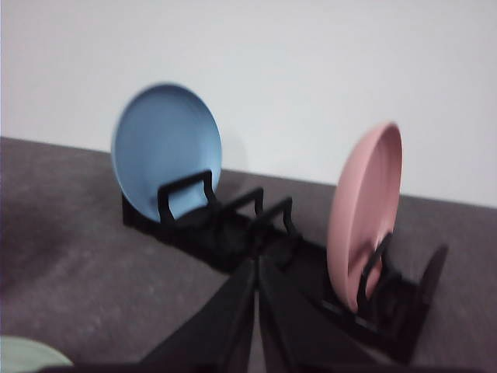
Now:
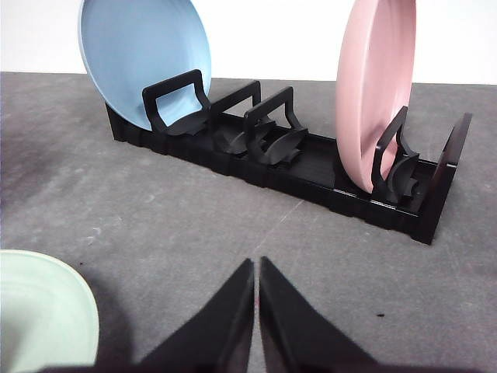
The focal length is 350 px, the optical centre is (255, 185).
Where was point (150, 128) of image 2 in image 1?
[159, 220]
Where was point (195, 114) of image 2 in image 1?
[201, 209]
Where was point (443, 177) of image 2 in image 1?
[419, 311]
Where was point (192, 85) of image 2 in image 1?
[201, 181]
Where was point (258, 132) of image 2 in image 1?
[257, 235]
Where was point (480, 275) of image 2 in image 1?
out of view
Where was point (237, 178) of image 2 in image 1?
hidden
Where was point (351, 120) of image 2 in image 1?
[340, 250]
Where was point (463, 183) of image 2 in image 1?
[440, 304]
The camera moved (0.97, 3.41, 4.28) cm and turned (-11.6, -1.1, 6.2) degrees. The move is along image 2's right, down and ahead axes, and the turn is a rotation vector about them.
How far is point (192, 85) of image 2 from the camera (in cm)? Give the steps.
In image 1: (201, 181)
Lens distortion: small
Without the rotation = (201, 181) rotated by (11.6, 1.1, -6.2) degrees = (203, 115)
Parallax in y = 115 - 85 = 30 px
Pixels from centre = 115 - 185 = -70 px
Depth = (focal length * move down - pixels from centre * move ahead) / parallax = (350 * 3.41 - (-70) * 4.28) / 30 = (1193.5 - (-299.6)) / 30 = 1493.1 / 30 = 49.8 cm
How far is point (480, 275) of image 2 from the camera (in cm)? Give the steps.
In image 1: out of view, so can't triangulate
Depth by eye ~ 27.6 cm
